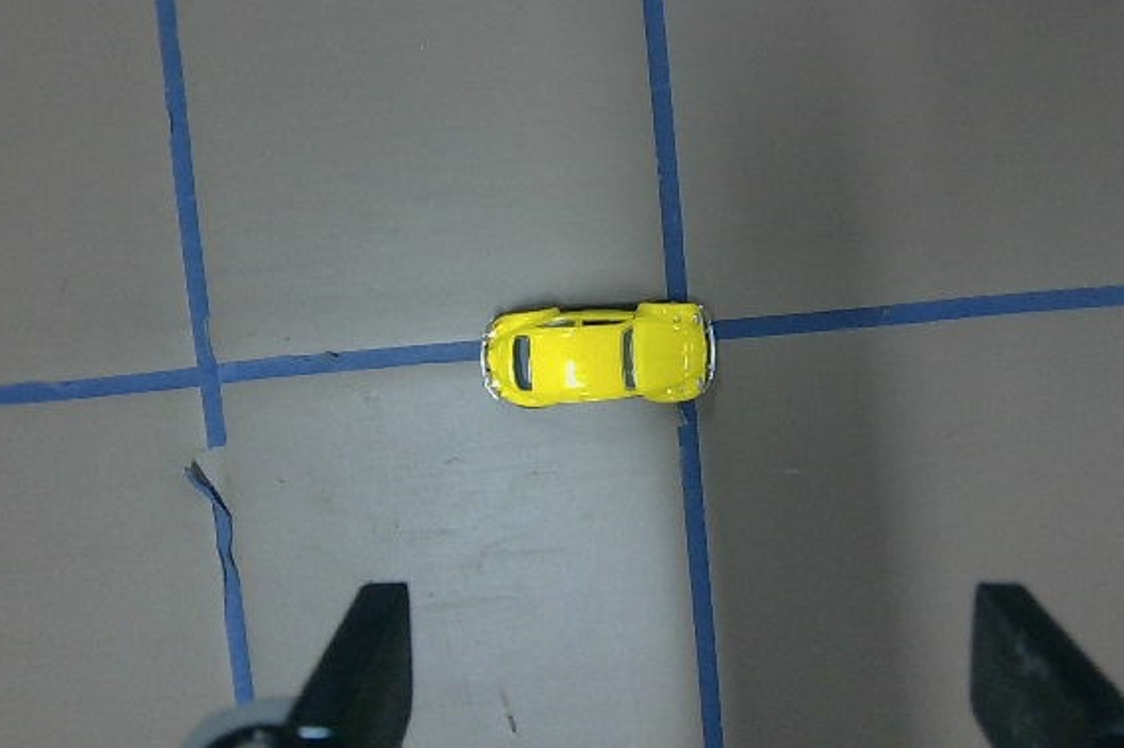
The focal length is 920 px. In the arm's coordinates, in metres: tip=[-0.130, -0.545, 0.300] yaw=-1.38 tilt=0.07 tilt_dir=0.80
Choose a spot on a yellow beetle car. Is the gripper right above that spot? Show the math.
Yellow beetle car: at (549, 356)
Spot straight below the gripper: (664, 371)
Gap right in the picture ≈ -0.052 m
Gap up in the picture ≈ 0.008 m
Picture right, in the arm's axes = (cos(yaw), sin(yaw)) = (cos(-1.38), sin(-1.38)) = (0.190, -0.982)
Picture up, in the arm's axes = (-sin(yaw), cos(yaw)) = (0.982, 0.190)
Move = gap right × picture right + gap up × picture up = -0.052 × (0.190, -0.982) + 0.008 × (0.982, 0.190) = (-0.002, 0.053) m
New position = tip + move = (-0.130, -0.545) + (-0.002, 0.053) = (-0.132, -0.492) m
Distance to move = √((-0.002)² + 0.053²) = 0.053 m
Lined up (within 0.02 m)? 0.053 ≥ 0.02, so no
